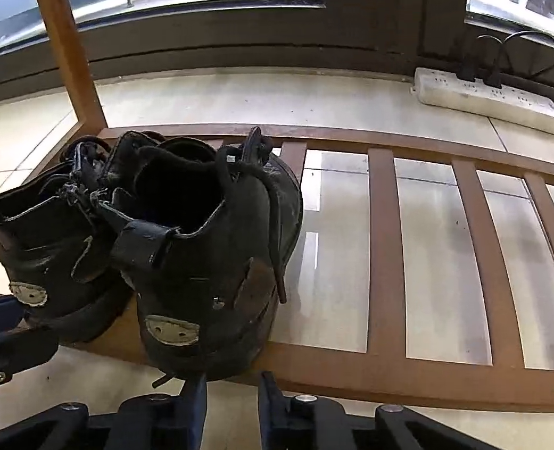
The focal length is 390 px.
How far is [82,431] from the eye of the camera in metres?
0.070

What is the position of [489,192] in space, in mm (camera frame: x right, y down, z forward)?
(213, -39, 356)

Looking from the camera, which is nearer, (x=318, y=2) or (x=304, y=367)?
(x=304, y=367)

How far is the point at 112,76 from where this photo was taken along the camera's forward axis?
61.3 centimetres

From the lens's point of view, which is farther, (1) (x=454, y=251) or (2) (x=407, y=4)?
(2) (x=407, y=4)

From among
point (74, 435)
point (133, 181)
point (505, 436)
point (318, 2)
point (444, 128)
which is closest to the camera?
point (74, 435)

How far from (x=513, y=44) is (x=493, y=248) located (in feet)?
1.392

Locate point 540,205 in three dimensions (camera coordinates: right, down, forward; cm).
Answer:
(21.3, -2.4, 26.8)

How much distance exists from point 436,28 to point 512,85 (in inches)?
5.67

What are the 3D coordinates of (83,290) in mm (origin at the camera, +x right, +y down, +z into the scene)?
(-94, 30, 177)

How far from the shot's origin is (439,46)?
50.4 cm

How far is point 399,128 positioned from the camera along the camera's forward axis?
444 mm

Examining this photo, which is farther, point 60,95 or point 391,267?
point 60,95

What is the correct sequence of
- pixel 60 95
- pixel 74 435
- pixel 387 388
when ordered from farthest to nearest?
pixel 60 95, pixel 387 388, pixel 74 435

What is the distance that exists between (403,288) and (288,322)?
83 mm

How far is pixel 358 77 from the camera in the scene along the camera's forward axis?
0.546m

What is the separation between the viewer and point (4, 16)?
1.821 ft

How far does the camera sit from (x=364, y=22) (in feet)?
1.658

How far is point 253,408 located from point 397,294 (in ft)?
0.350

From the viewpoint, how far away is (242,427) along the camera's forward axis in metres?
0.208

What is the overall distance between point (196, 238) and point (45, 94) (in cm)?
69.2

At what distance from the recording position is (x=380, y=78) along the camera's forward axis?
0.545 meters

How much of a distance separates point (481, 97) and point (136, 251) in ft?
1.643
